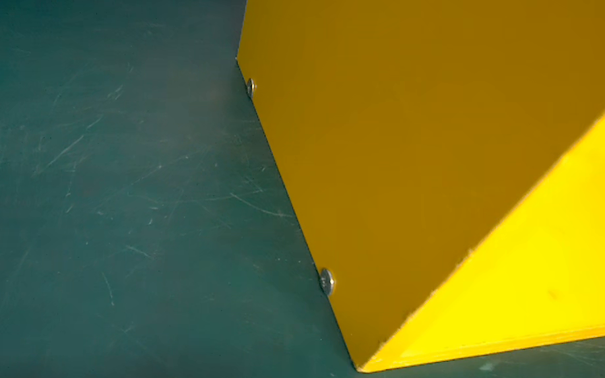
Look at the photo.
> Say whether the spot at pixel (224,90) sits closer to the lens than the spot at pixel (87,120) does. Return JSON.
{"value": false}
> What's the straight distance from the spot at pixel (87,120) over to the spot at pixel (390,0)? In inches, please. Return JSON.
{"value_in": 6.4}
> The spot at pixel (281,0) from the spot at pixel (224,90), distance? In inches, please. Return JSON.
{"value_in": 2.7}
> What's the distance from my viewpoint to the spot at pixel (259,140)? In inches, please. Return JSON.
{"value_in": 9.9}
